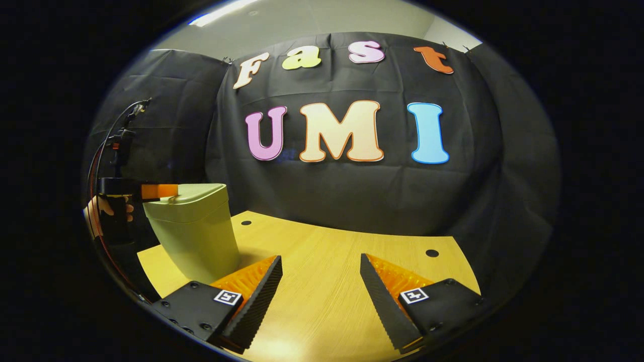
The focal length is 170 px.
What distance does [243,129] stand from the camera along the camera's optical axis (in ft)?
2.627

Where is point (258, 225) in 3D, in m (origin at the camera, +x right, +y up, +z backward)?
(-0.283, -0.156, -0.741)

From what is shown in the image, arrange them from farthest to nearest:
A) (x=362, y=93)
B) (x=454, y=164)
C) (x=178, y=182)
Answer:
(x=178, y=182) > (x=362, y=93) > (x=454, y=164)

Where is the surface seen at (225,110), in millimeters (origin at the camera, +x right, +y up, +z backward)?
(-601, 633, -804)

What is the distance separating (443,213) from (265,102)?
104.9cm

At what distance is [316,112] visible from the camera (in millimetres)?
649

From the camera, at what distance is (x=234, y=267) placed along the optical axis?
39.6 centimetres

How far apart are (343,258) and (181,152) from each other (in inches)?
44.64

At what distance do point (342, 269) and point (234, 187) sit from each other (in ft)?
2.630

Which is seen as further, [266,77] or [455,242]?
[266,77]

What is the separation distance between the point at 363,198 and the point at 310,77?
71.4 centimetres

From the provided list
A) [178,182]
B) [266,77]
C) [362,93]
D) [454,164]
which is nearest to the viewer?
[454,164]

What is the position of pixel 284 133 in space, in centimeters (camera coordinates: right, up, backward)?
(-16.1, 34.3, -72.5)

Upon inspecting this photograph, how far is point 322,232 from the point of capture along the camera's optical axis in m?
0.695

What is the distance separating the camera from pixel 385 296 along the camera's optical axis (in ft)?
0.258

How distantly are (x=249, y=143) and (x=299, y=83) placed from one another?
44.5cm

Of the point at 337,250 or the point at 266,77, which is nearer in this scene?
the point at 337,250

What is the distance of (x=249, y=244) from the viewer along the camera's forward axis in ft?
1.872

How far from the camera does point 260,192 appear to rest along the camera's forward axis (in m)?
0.851

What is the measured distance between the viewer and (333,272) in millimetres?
436

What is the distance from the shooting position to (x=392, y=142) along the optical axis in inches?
22.02

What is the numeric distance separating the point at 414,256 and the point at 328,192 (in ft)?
1.510

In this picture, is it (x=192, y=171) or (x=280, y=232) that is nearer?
(x=280, y=232)
